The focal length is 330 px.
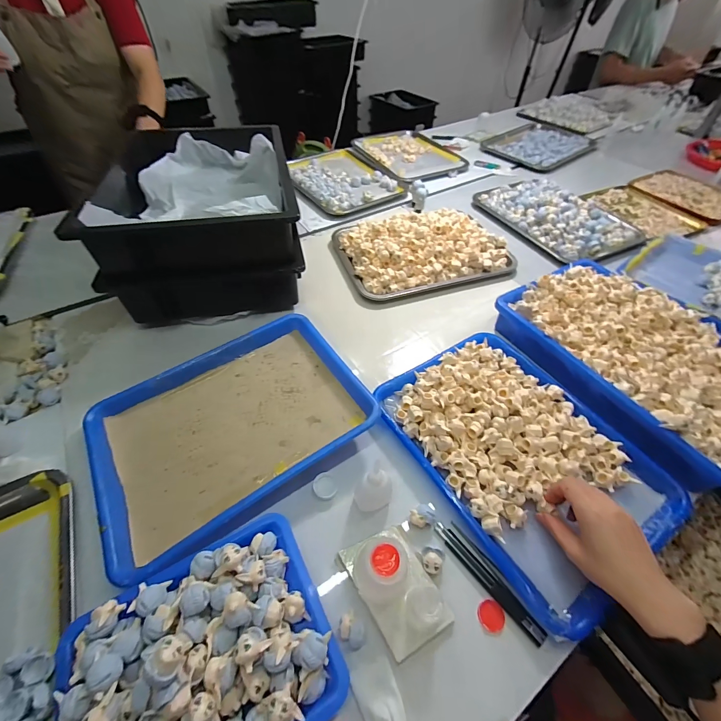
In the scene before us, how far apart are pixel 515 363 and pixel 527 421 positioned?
0.111 metres

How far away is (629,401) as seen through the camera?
1.401 feet

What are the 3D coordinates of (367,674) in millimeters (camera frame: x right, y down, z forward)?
(7, 286, 301)

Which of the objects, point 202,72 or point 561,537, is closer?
point 561,537

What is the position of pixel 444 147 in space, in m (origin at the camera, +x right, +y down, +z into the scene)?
(0.279, -0.704, 1.091)

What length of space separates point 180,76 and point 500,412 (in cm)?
223.1

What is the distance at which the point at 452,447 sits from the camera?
0.417m

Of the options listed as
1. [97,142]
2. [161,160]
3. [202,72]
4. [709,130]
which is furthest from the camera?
[202,72]

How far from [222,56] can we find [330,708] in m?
2.632

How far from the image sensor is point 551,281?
0.569m

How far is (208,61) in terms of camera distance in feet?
5.761

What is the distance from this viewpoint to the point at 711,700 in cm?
23.9

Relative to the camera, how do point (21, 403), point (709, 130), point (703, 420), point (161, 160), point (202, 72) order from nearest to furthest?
point (703, 420), point (21, 403), point (161, 160), point (709, 130), point (202, 72)

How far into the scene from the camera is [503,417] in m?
0.436

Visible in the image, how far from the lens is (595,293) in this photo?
1.794 feet

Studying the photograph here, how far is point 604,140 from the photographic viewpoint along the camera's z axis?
3.893ft

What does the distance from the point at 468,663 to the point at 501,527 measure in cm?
12.9

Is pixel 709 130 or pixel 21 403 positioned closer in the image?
pixel 21 403

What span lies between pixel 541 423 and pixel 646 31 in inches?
84.36

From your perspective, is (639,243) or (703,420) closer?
(703,420)

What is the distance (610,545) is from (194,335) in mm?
652

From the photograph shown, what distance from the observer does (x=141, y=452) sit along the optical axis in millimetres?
424

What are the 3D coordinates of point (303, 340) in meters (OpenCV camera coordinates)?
(-0.092, -0.033, 0.535)
